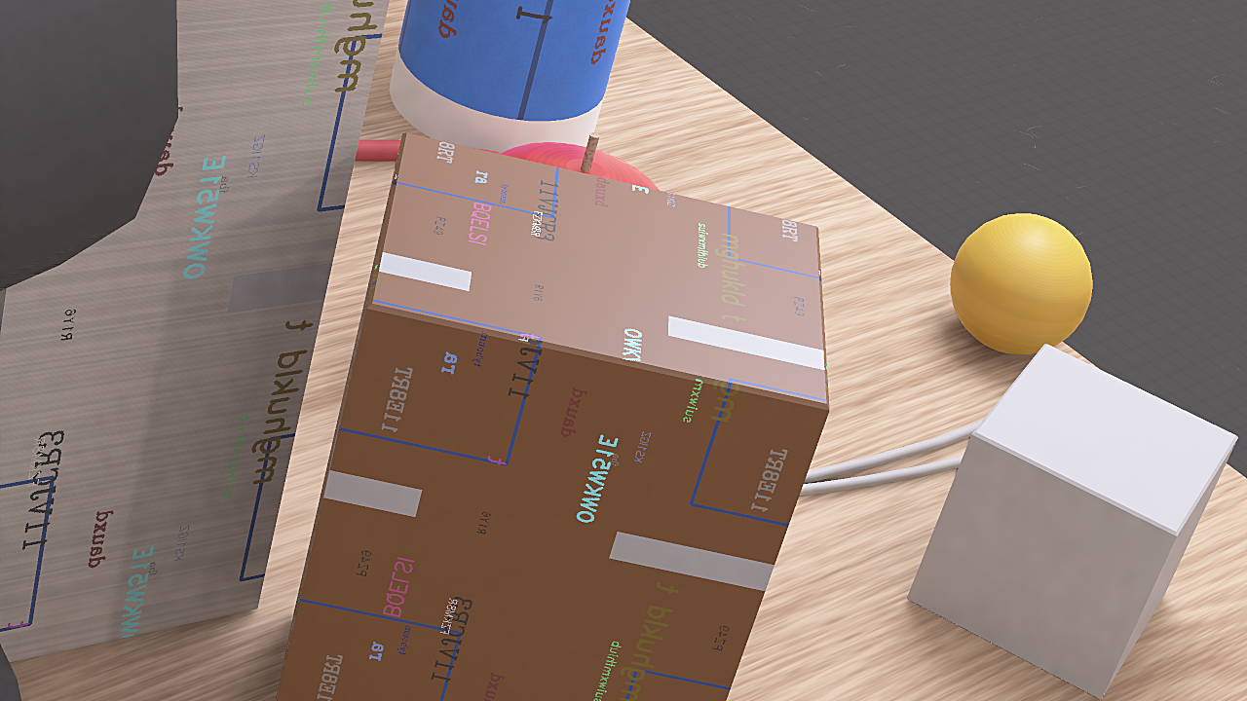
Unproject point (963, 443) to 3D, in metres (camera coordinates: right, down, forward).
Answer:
(0.093, 0.026, 0.721)

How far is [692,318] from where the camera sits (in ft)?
1.62

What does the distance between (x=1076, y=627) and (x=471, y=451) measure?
20.8cm

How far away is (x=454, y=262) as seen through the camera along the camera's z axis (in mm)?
490

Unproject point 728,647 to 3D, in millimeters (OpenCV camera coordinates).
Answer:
(21, 58, 514)

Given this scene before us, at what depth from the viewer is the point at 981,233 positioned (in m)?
0.75

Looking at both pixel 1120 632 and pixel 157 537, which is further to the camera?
pixel 1120 632

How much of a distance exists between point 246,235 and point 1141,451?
236 mm

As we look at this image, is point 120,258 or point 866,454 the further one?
point 866,454

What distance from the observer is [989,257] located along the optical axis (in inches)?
29.28

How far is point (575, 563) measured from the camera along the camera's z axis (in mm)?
503

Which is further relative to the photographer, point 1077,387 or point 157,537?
point 1077,387

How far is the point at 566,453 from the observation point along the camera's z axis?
489 mm

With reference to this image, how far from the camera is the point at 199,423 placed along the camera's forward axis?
54.9cm

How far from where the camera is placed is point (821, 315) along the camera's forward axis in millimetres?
507

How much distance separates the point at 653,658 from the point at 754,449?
2.15 inches

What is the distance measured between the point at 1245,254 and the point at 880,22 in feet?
1.44
